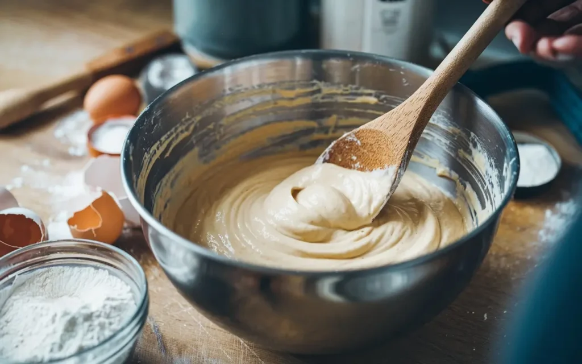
- What's the overall length of the cracked eggshell at <111, 183>? Answer in cm.
- Based on the photo, the length of the cracked eggshell at <111, 183> is estimated at 6.3cm.
- how wide would u say the brown egg at <112, 98> is
Answer in cm.
- To grasp the brown egg at <112, 98>, the gripper must open about 3.6cm.
- Figure out the length of the metal bowl rim at <310, 273>. Answer in cm.
- The object referred to as the metal bowl rim at <310, 273> is roughly 23.6cm long.
- What would the brown egg at <112, 98> measure tip to tip? Answer in cm.
- The maximum extent of the brown egg at <112, 98> is roughly 5.1cm.
- What's the camera's distance to the metal bowl rim at <310, 273>? Answer in cm.
- The metal bowl rim at <310, 273> has a depth from the camera of 52.5cm.
